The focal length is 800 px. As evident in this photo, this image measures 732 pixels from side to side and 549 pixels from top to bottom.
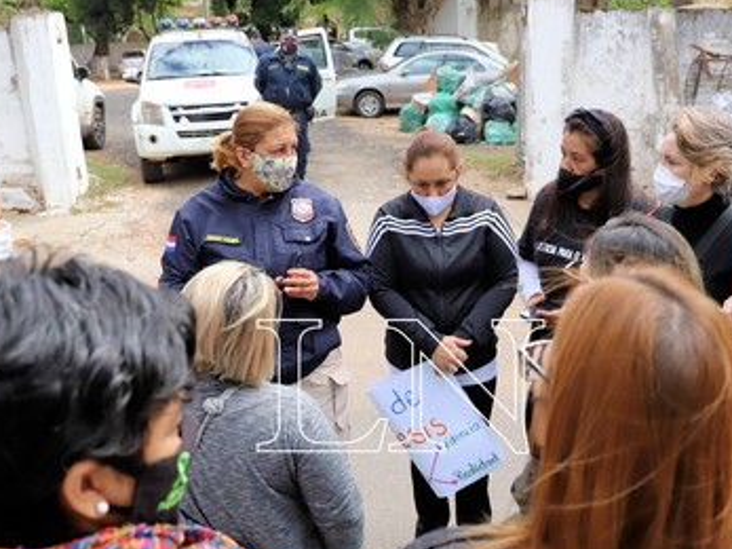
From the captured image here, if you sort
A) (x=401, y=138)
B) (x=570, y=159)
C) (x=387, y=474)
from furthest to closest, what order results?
(x=401, y=138) → (x=387, y=474) → (x=570, y=159)

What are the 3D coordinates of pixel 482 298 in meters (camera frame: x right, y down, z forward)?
(0.45, 0.09, 3.09)

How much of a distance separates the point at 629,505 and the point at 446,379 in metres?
1.81

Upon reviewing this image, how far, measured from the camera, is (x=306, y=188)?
3.11 metres

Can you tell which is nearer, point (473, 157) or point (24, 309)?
point (24, 309)

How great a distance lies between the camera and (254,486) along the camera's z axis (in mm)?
1974

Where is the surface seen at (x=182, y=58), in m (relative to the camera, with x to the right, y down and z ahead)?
(-2.59, -3.06, 11.58)

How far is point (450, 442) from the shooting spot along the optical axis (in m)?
2.76

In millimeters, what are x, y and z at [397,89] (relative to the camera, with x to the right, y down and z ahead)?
(666, -3832, 16772)

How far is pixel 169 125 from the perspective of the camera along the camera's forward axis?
10.3 m

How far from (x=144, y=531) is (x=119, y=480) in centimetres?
7

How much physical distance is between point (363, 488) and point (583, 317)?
3.00m

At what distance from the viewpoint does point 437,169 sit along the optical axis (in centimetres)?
297

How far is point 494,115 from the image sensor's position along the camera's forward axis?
13013 mm

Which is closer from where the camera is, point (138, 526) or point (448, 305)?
point (138, 526)

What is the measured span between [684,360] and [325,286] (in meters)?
2.01

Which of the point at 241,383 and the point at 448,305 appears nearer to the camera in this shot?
the point at 241,383

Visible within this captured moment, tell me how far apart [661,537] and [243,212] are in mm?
2191

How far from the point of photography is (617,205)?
2937 millimetres

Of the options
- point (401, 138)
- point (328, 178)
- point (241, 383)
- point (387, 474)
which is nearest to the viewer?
point (241, 383)

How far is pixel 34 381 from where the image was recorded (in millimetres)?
930

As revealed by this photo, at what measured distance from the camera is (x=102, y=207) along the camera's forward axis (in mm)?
9488

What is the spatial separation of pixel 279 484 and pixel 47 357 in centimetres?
116
